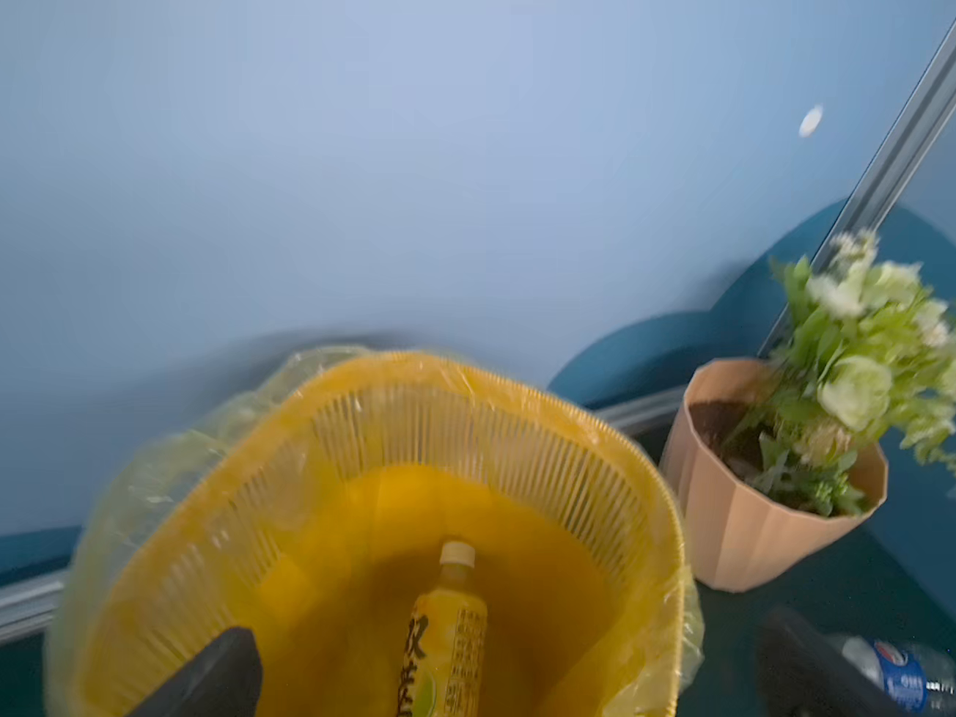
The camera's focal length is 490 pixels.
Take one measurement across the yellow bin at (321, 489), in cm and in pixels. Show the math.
Actual span ≈ 26.1 cm
Edges: (78, 551), (683, 551)
Apparent span = 683 - 78 = 605 px
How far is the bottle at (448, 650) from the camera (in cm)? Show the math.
Actual span ≈ 5.3 cm
Edges: (404, 645), (482, 654)
Apparent span = sqrt((482 - 404)^2 + (654 - 645)^2) = 79 px
Distance from the camera = focal length * actual span / apparent span = 490 * 5.3 / 79 = 32.9 cm
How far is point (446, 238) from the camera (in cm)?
37.7
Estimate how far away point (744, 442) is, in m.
0.527
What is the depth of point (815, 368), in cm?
43.5
